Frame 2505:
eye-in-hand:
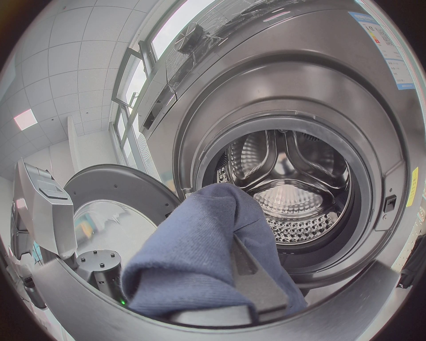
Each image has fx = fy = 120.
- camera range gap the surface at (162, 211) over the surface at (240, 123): 0.102 meters
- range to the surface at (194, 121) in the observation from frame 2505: 0.190 meters
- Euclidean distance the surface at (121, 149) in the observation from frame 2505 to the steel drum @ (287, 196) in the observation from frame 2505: 4.168 meters
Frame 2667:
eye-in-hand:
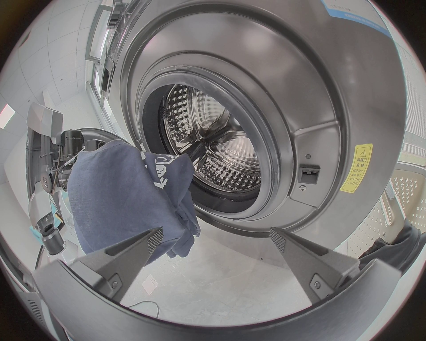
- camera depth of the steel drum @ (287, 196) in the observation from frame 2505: 0.404 meters
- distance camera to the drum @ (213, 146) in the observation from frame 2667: 0.557 meters
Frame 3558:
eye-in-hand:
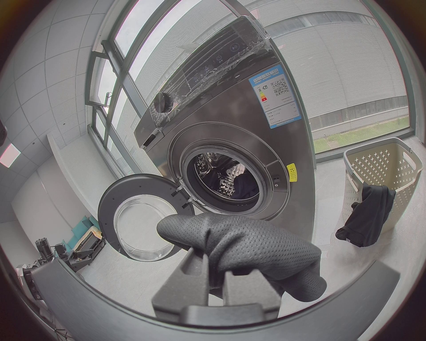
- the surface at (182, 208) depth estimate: 0.500 meters
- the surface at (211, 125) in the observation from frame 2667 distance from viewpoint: 0.484 meters
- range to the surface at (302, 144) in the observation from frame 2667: 0.088 meters
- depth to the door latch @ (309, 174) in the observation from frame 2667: 0.099 meters
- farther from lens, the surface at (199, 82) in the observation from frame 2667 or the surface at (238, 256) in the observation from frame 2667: the surface at (238, 256) in the observation from frame 2667
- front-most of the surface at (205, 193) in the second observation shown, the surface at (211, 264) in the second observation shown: the surface at (205, 193) in the second observation shown
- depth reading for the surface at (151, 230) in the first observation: 0.229 meters
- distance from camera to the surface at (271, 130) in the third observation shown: 0.218 meters
